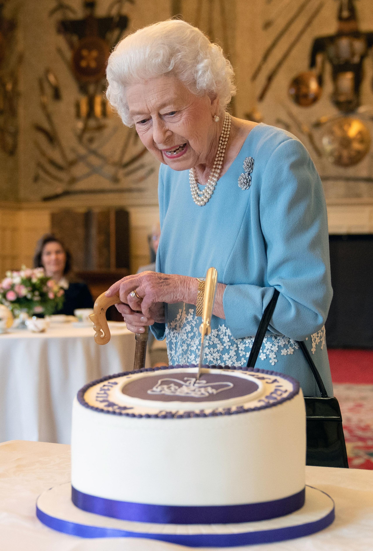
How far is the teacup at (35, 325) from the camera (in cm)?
382.2
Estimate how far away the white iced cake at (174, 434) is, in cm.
72.8
